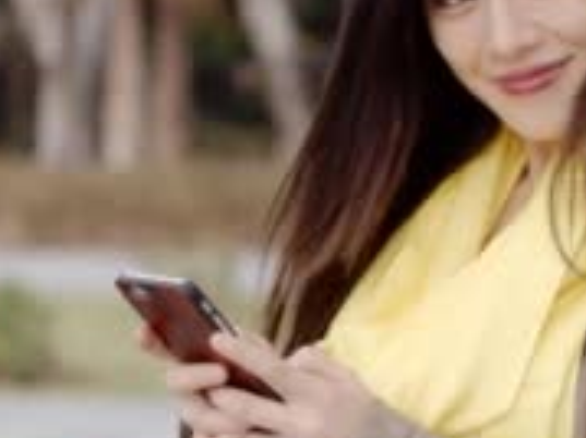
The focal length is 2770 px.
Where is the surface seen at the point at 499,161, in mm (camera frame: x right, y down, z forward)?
(174, -48, 2338)

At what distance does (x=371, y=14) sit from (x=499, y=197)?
0.20 m

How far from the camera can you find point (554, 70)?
7.12ft

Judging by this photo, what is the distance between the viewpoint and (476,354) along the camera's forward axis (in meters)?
2.11

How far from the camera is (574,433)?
6.95 feet

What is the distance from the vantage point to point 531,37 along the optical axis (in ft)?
7.02

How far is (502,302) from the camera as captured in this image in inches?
83.6

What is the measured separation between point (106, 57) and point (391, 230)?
46.1 m

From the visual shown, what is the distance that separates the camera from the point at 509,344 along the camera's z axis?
212cm

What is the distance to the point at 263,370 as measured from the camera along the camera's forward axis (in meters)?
2.01

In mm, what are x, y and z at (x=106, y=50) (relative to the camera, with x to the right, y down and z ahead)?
(-3172, -2866, 47266)

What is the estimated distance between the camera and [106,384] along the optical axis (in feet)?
48.9

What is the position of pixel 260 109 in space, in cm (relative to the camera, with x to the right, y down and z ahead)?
(-65, -218, 5510)

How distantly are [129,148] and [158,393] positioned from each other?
24.4 meters

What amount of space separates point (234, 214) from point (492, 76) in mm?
30101

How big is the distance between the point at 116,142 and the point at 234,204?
22.2ft

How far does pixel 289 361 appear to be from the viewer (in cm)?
203

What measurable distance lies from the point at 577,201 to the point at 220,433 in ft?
1.12
